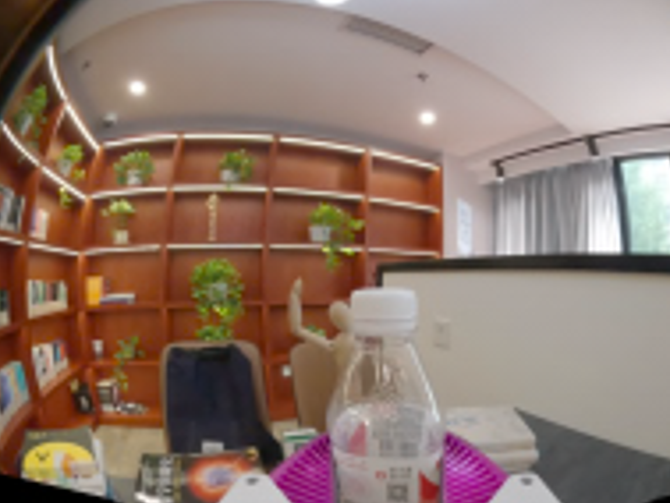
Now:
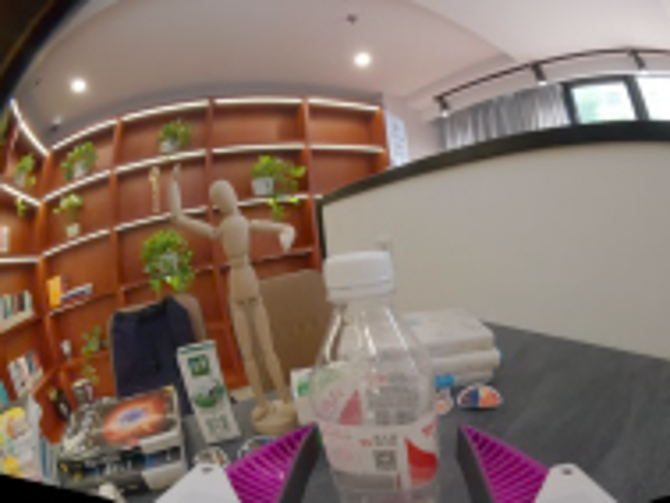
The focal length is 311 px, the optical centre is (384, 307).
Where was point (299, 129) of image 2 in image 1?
[360, 179]
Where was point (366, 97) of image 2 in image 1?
[427, 154]
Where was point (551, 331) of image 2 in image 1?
[579, 427]
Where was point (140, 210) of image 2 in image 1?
[194, 233]
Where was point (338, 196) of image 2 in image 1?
[399, 268]
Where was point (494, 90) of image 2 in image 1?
[549, 160]
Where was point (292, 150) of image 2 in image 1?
[351, 200]
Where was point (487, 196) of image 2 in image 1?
[544, 304]
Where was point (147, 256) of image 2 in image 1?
[196, 281]
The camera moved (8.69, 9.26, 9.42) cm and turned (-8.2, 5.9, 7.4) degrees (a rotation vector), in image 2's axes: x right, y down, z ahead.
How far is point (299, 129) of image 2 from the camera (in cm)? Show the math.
Match in image 1: (360, 179)
Lens distortion: too large to triangulate
Depth ~ 219.8 cm
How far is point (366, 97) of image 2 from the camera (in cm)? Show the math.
Match in image 1: (427, 154)
Lens distortion: too large to triangulate
Depth ~ 240.7 cm
